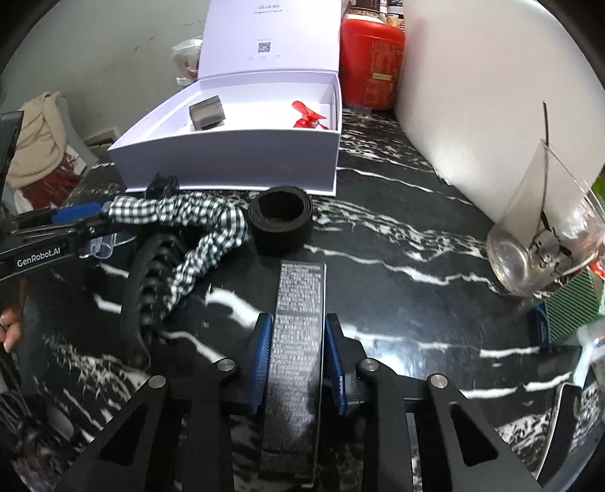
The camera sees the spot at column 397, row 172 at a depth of 0.210 metres.
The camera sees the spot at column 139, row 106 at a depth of 0.529 metres.
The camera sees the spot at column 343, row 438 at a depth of 0.094 metres.
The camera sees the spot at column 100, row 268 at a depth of 0.150 metres.
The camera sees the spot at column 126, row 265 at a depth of 0.151 metres.
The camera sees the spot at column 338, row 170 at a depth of 0.209 metres.
